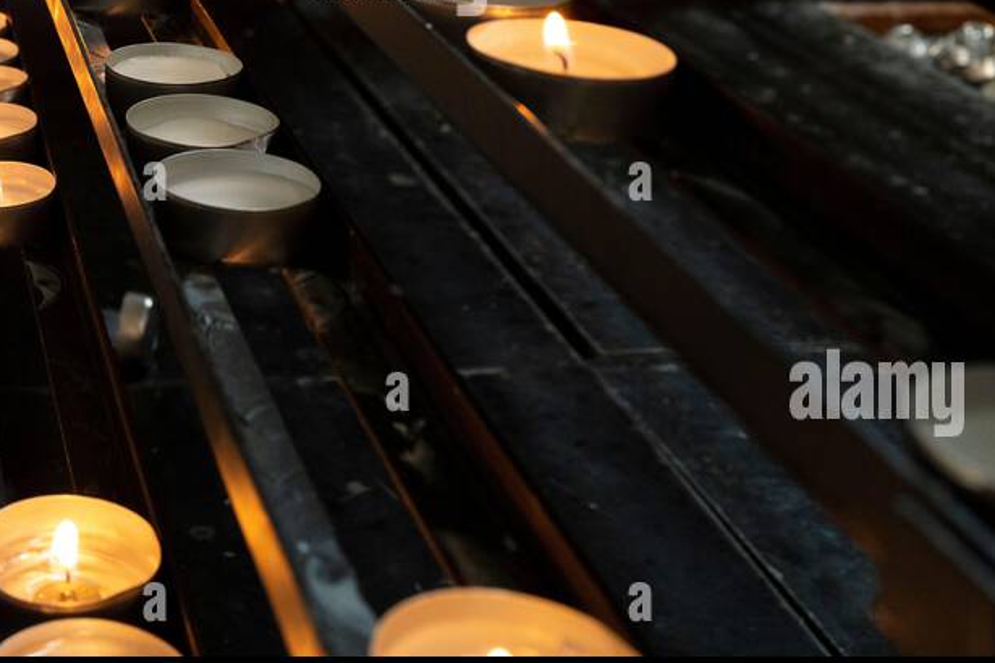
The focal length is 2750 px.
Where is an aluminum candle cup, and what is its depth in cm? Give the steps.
Pixel: (491, 626)
Opposite edges: (379, 623), (638, 652)
Span in pixels = sqrt((638 - 379)^2 + (652 - 623)^2) = 261 px
True span ≈ 3.8 cm
Distance = focal length * true span / span in pixels = 2750 * 3.8 / 261 = 40.0 cm
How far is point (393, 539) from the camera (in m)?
0.445
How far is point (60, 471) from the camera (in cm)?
52.3
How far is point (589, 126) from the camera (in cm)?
45.2
